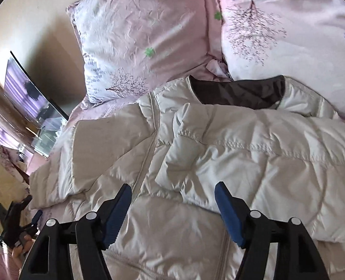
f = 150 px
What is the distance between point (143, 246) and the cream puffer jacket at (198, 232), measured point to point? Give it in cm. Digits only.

6.7

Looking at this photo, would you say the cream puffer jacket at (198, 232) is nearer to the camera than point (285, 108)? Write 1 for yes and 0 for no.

1

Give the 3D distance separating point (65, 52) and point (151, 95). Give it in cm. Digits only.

58.2

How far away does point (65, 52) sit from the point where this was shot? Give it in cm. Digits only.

48.0

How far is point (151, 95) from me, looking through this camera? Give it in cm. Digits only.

32.2

